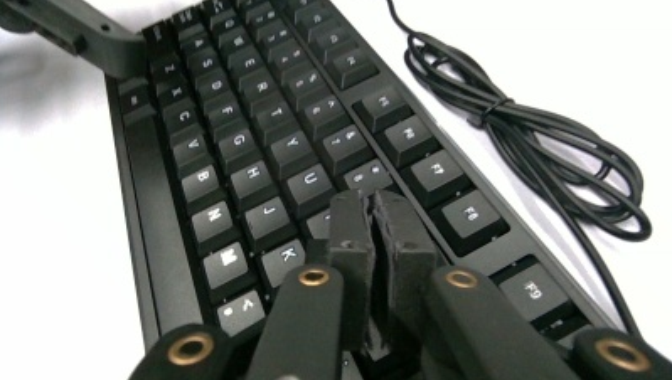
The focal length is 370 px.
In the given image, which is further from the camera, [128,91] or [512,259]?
[128,91]

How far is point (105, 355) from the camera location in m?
0.132

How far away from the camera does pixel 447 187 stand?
0.124 metres

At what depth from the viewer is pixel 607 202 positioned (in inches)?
5.26

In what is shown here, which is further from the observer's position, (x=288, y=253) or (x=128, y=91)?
(x=128, y=91)

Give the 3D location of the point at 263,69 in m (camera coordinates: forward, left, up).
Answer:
(0.172, 0.034, 0.057)

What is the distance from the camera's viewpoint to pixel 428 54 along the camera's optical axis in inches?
7.21

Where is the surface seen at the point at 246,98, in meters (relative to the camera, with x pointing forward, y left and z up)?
(0.164, 0.040, 0.041)

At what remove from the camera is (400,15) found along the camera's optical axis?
20.9cm

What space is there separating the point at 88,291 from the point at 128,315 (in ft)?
0.079

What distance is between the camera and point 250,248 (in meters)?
0.131

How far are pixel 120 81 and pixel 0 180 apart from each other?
8.2 cm

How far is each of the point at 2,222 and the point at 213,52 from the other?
0.432 ft

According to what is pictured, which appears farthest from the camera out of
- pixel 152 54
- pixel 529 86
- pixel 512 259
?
pixel 152 54

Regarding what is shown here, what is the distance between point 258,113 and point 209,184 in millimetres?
38

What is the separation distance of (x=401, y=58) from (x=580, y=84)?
0.082 metres

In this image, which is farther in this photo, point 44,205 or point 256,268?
point 44,205

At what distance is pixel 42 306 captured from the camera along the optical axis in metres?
0.147

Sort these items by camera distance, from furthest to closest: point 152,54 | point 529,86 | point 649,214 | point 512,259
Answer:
point 152,54 → point 529,86 → point 649,214 → point 512,259

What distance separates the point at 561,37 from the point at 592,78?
0.095ft

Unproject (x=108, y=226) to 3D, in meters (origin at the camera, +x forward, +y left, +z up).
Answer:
(0.162, 0.102, -0.016)

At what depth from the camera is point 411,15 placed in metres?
0.207

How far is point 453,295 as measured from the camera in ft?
0.202
